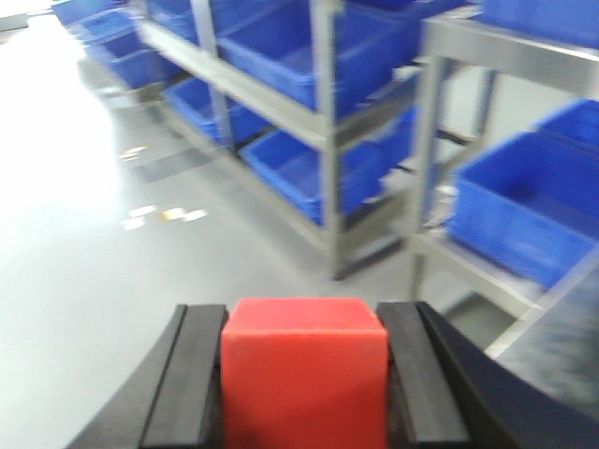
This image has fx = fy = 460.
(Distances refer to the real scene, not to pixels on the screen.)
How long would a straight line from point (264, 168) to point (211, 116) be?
Approx. 0.68 m
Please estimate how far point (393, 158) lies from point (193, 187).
Approx. 0.89 m
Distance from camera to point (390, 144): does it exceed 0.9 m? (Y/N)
Y
